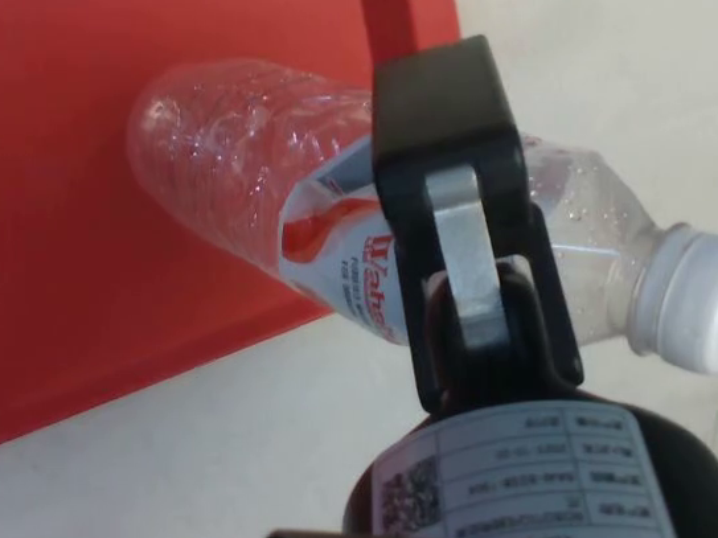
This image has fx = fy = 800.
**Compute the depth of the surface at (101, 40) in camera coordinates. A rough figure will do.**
35 cm.

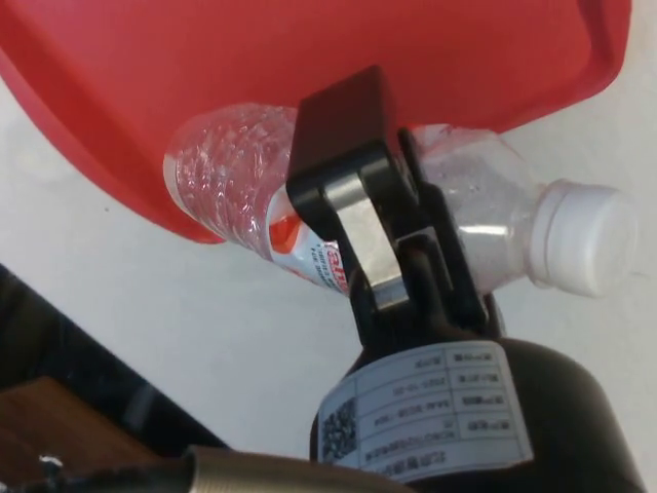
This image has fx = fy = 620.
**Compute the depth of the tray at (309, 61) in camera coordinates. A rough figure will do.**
41 cm.

